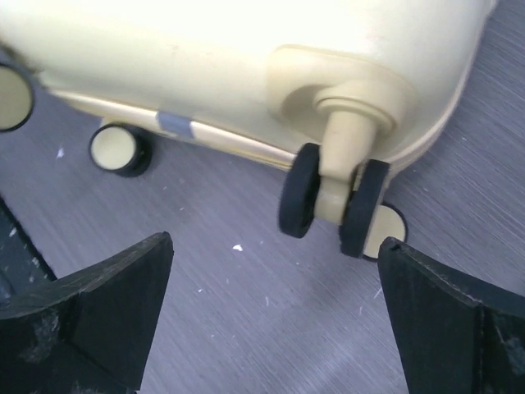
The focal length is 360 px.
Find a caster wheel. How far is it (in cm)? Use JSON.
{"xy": [303, 180], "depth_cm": 18.0}
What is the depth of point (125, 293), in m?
0.106
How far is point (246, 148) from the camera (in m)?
0.266
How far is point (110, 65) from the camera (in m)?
0.221
